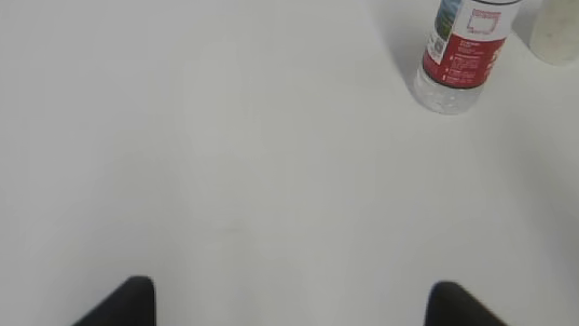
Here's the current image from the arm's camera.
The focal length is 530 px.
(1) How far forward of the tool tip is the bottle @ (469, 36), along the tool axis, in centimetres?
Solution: 33.4 cm
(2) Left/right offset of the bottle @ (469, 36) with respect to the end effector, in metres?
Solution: Right: 0.142 m
